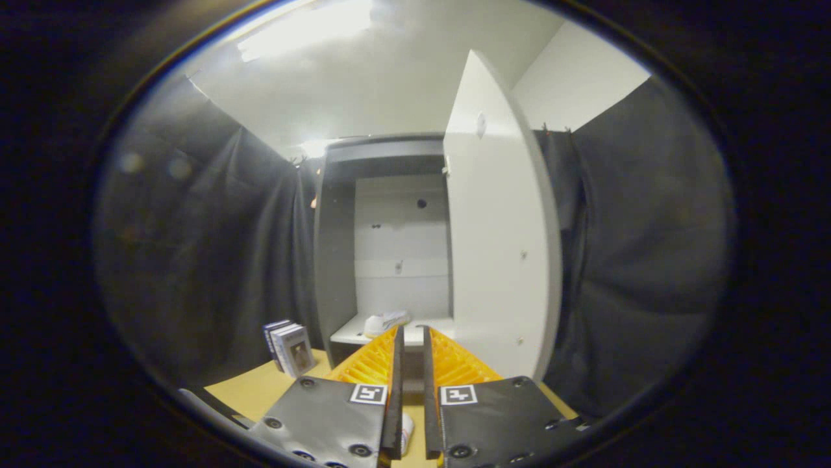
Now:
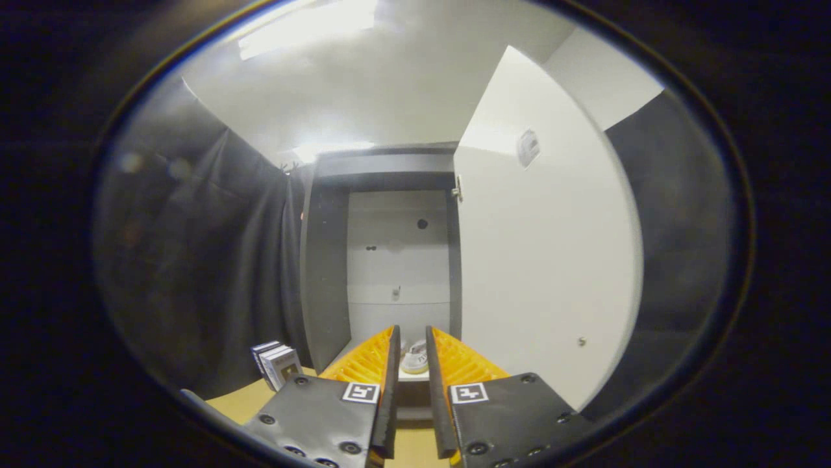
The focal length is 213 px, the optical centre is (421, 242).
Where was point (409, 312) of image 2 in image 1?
[411, 285]
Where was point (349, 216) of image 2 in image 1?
[356, 199]
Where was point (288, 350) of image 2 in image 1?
[298, 327]
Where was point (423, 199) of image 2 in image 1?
[422, 181]
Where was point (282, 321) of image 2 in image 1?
[293, 298]
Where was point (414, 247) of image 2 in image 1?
[415, 225]
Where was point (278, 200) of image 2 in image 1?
[290, 190]
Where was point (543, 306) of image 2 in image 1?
[498, 243]
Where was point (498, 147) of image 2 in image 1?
[469, 136]
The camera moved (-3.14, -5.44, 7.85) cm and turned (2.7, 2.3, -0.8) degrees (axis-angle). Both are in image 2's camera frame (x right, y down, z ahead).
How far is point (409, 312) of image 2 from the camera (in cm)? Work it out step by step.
In image 1: (411, 285)
Lens distortion: too large to triangulate
Estimated depth ≈ 66.4 cm
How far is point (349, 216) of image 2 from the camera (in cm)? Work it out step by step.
In image 1: (356, 199)
Lens distortion: too large to triangulate
Estimated depth ≈ 70.7 cm
